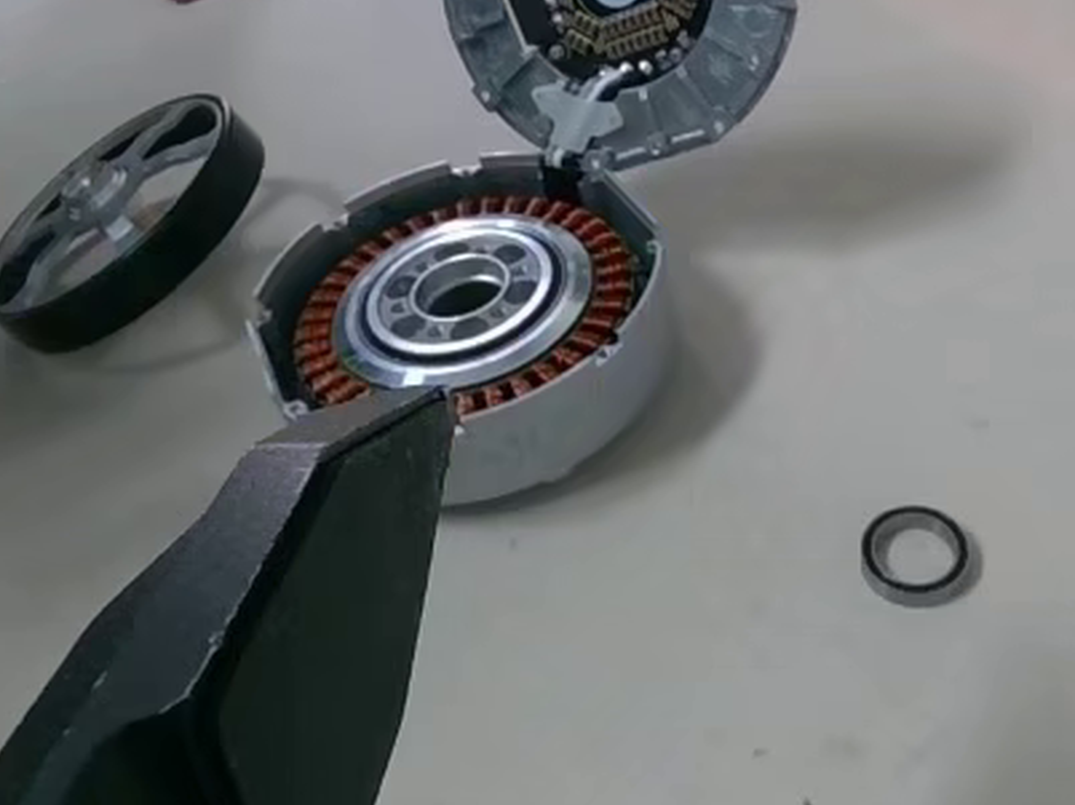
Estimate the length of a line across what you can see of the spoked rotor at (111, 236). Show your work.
True span ≈ 7.6 cm
Edge pixels: (12, 336), (233, 115)
Span in the image = √((233 - 12)² + (336 - 115)²) = 313 px
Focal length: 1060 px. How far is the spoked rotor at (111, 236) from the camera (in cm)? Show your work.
Distance from the camera = focal length × true span / span in the image = 1060 × 7.6 / 313 = 25.7 cm
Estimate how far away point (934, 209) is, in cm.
26.2
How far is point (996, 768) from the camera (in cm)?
15.6
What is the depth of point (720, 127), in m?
0.235
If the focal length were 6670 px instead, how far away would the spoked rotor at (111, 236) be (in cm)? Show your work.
Distance from the camera = focal length × true span / span in the image = 6670 × 7.6 / 313 = 162.0 cm
